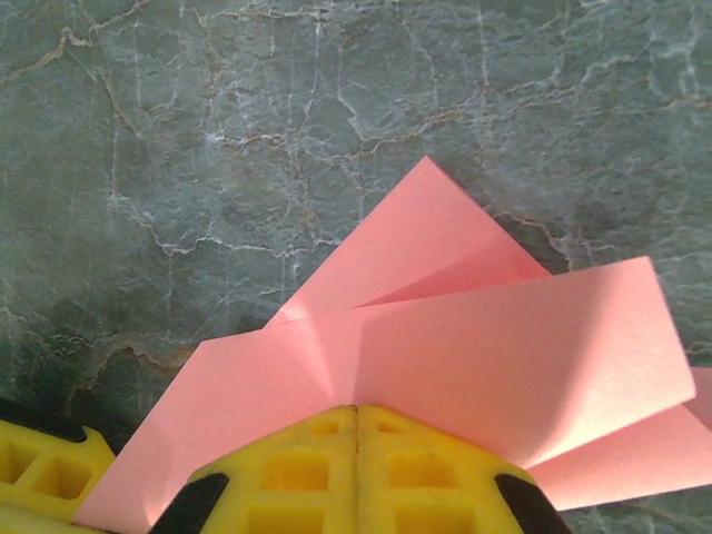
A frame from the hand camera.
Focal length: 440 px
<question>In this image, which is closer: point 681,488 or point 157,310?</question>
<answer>point 681,488</answer>
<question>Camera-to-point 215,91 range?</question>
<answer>11.0 centimeters</answer>
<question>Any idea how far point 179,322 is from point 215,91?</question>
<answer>6.1 centimeters</answer>
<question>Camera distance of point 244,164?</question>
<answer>10.7 centimeters</answer>
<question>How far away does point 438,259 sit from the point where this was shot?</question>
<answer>8.5 centimeters</answer>
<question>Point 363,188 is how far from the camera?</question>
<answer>9.6 centimeters</answer>
